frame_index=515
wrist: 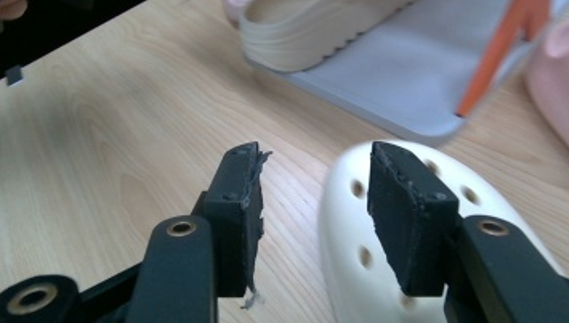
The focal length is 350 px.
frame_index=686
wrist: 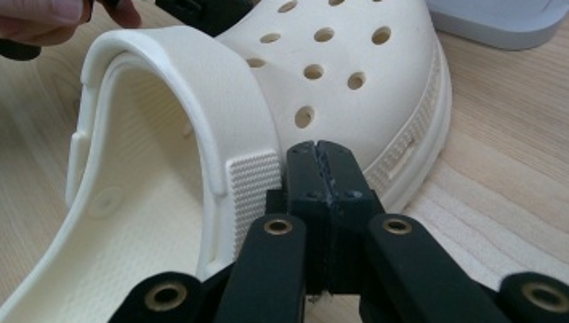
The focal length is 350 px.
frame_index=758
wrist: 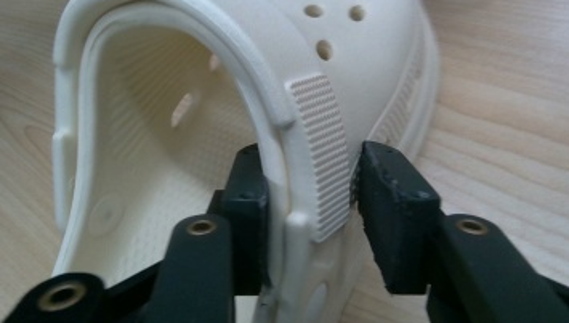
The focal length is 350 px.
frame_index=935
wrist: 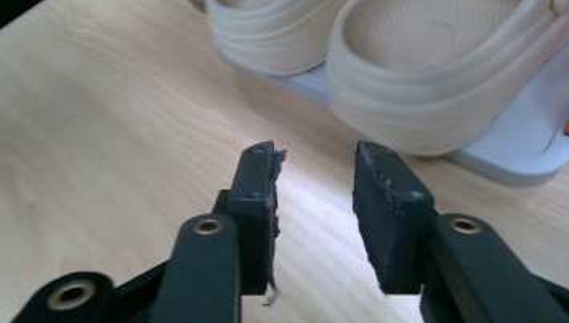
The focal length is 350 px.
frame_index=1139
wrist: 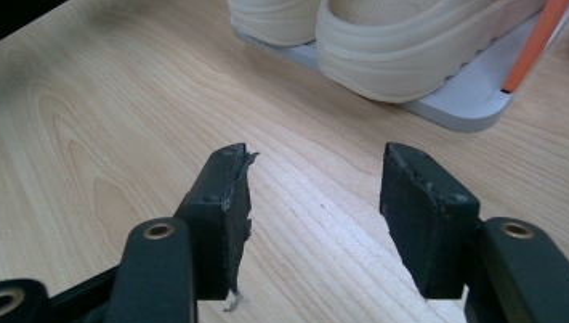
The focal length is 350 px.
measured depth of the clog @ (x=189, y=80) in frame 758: 160 mm
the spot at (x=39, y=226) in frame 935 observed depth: 228 mm
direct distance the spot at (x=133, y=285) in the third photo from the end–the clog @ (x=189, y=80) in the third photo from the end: 113 mm
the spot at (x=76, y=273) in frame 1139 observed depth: 216 mm
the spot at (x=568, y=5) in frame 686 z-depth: 170 mm
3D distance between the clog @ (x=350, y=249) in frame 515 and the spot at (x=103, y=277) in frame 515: 190 mm
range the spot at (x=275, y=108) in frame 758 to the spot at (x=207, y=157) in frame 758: 109 mm
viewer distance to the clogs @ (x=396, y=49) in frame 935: 175 mm
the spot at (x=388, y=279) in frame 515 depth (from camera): 137 mm
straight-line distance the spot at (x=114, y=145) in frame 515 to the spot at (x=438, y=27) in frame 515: 332 mm
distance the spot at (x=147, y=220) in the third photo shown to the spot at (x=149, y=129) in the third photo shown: 43 mm
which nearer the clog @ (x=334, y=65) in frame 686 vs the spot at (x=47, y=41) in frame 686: The clog @ (x=334, y=65) in frame 686
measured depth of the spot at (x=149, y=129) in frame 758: 148 mm
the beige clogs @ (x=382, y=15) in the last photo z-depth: 224 mm
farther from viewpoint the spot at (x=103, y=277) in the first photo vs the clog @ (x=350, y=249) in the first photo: The spot at (x=103, y=277) in the first photo
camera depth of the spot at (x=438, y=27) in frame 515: 328 mm
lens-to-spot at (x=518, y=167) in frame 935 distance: 162 mm
